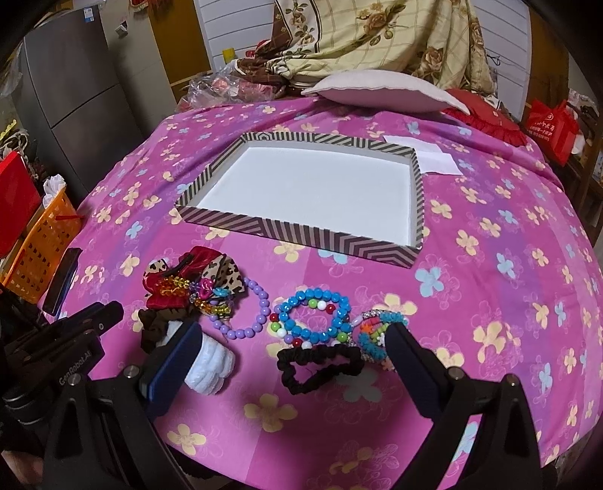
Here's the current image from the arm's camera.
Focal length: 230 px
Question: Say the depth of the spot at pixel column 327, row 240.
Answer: 247 mm

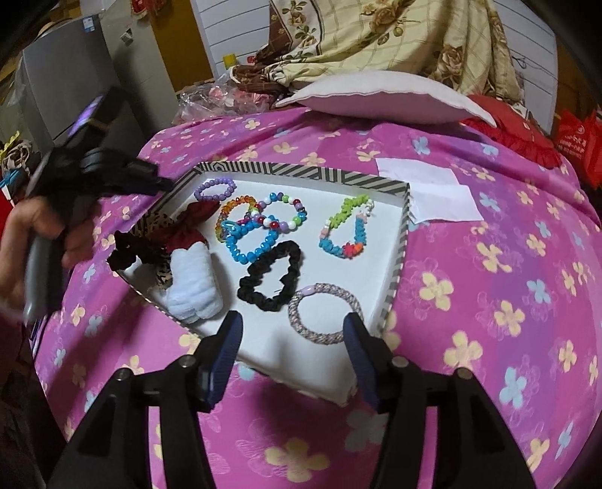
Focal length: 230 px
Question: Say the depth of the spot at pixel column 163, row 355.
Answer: 188 mm

